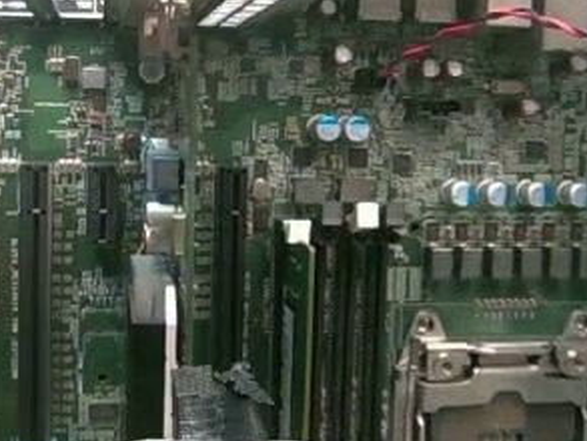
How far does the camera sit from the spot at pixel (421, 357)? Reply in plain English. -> The spot at pixel (421, 357) sits 274 mm from the camera.
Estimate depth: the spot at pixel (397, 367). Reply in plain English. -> The depth of the spot at pixel (397, 367) is 274 mm.
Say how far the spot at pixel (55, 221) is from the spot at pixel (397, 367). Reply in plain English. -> The vector from the spot at pixel (55, 221) to the spot at pixel (397, 367) has a length of 122 mm.
